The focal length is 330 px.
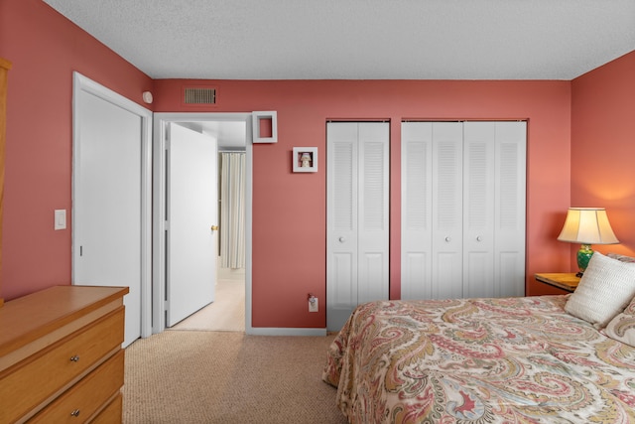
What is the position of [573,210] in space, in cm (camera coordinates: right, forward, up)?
(220, 281, 2)

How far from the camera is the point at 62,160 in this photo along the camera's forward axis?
2094 millimetres

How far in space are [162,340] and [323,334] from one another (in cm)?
151

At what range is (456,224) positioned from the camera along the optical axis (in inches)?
128

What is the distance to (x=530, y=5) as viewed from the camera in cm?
204

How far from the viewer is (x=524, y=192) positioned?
3254mm

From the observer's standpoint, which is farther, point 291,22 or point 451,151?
point 451,151

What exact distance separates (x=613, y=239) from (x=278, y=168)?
2876 millimetres

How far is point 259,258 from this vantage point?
127 inches

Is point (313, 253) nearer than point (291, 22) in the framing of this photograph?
No

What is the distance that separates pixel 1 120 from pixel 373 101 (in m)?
2.71

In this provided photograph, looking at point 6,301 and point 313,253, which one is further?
point 313,253

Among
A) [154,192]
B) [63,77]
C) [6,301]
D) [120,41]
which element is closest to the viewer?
[6,301]

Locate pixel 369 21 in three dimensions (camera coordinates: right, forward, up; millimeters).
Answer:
(351, 2207, 1283)

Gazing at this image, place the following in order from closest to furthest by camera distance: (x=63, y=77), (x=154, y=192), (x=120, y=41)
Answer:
(x=63, y=77) < (x=120, y=41) < (x=154, y=192)

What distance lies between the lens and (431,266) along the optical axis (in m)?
3.25

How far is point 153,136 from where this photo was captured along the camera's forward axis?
318 cm

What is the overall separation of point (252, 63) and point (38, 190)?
1.83 meters

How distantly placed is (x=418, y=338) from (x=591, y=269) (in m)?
1.30

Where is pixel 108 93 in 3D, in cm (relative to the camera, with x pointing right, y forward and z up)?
(-161, 252, 91)

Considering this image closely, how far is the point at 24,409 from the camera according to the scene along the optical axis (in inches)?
46.3

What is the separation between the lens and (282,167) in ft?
10.6

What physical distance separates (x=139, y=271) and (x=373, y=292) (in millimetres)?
2230
